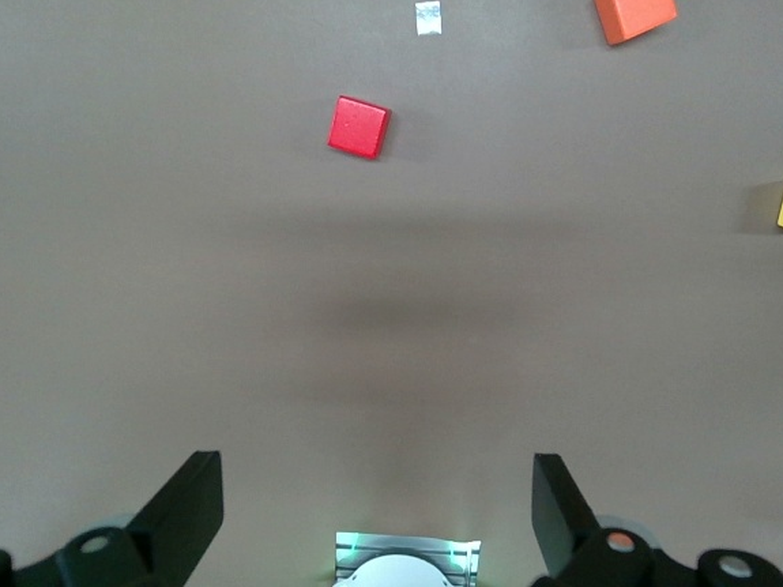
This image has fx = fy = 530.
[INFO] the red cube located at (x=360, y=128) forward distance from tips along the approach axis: 0.38 meters.
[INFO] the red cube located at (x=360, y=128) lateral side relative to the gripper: Left.
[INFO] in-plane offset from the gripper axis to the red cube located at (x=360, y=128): Left 0.04 meters; up 0.17 meters.
